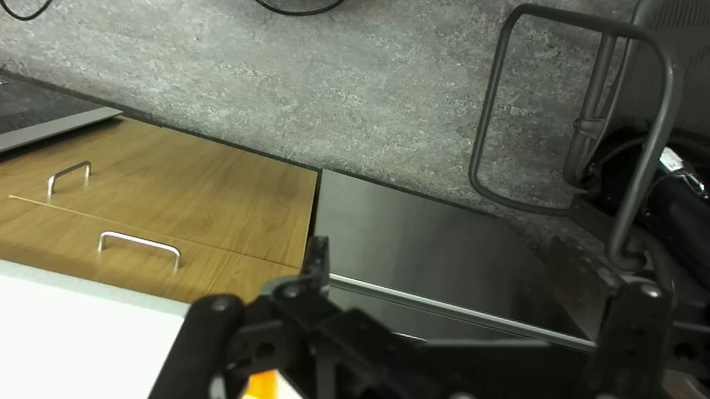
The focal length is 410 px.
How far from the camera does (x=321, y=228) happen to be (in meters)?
0.86

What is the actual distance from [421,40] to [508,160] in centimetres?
48.7

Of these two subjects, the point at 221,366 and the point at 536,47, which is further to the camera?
the point at 536,47

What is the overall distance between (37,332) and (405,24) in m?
1.11

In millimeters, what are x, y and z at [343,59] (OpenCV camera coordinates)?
(-40, -424, 1220)

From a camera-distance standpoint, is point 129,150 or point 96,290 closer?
point 96,290

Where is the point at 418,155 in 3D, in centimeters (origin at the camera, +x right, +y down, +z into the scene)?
(20.5, -14.7, 134.7)

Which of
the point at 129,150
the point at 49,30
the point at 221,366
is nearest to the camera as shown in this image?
the point at 221,366

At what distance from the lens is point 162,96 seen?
1203mm

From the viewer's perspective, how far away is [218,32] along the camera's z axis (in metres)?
1.16

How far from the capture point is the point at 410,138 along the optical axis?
1.32m

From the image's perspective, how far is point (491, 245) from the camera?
3.594 ft

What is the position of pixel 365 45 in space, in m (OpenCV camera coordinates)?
(0.028, -0.460, 1.210)

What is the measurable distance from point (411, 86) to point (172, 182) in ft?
2.50

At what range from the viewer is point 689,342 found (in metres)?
0.11

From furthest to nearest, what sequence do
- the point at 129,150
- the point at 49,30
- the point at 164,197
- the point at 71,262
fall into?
the point at 49,30 > the point at 129,150 > the point at 164,197 > the point at 71,262

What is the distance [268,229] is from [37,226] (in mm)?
344

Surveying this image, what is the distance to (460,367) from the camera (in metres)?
0.09

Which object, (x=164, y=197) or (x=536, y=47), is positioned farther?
(x=536, y=47)

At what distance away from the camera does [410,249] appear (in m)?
0.90

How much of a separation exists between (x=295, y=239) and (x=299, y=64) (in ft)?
2.16

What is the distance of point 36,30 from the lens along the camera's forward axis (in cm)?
111.3

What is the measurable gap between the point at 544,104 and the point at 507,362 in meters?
1.37
